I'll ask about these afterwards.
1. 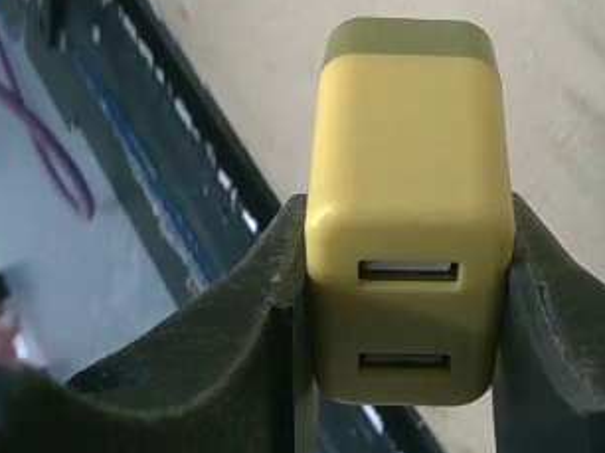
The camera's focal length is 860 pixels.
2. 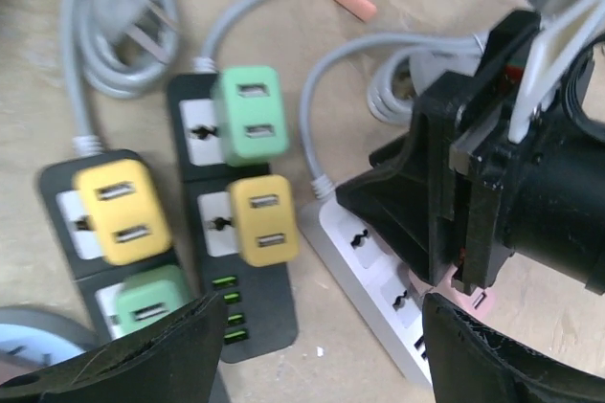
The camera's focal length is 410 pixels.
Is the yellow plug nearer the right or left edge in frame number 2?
left
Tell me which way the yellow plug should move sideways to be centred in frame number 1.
left
